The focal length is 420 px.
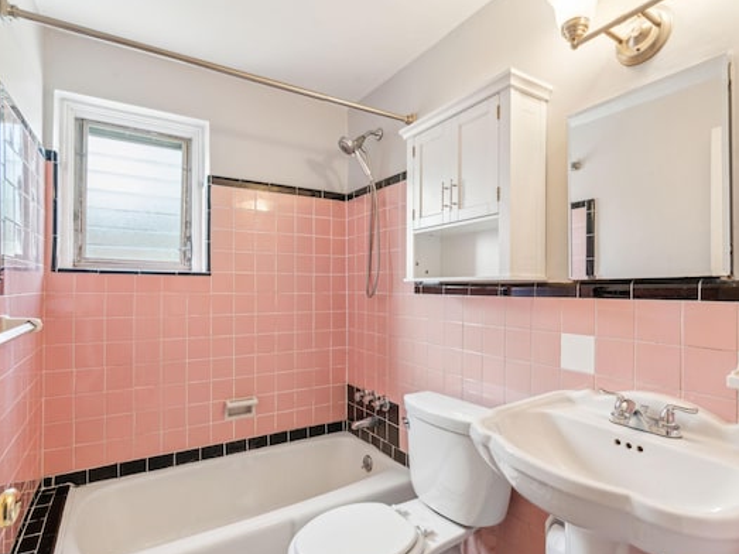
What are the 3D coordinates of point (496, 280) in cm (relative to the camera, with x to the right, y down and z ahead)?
(45, 1, 145)

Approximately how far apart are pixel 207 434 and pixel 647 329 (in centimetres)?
207

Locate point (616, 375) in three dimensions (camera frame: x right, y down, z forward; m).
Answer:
(0.74, 0.30, 1.20)

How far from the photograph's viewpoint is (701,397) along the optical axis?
102 centimetres

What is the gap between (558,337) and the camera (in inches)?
53.8

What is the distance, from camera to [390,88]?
2.27 metres

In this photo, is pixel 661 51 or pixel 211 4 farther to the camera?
pixel 211 4

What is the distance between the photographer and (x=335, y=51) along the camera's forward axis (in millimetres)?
2045

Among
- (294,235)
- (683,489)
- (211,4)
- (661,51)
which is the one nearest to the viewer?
(683,489)

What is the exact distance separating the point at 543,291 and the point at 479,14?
3.85 feet

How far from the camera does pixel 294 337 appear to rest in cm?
244

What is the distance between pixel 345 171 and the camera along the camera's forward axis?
2631 millimetres

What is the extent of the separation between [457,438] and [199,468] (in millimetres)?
1409

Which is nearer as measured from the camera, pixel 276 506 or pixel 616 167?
pixel 616 167

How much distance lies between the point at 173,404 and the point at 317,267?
3.41 ft

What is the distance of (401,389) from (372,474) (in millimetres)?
513

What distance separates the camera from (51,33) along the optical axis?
6.33ft

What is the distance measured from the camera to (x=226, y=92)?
2298mm

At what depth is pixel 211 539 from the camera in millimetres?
1467

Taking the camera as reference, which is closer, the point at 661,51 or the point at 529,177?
the point at 661,51

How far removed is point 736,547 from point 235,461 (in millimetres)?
2103

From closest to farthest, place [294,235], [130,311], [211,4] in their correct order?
1. [211,4]
2. [130,311]
3. [294,235]

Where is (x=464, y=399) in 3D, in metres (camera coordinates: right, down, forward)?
(0.41, 0.52, 1.73)
